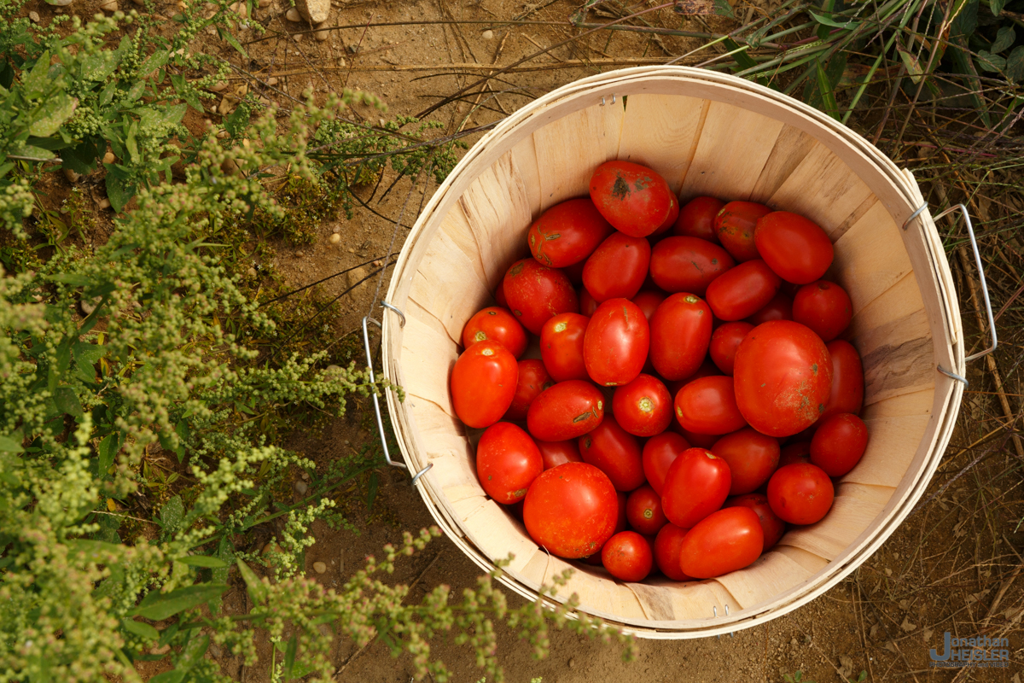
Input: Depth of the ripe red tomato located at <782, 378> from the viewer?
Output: Approximately 583 mm.
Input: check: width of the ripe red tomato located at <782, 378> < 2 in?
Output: No.
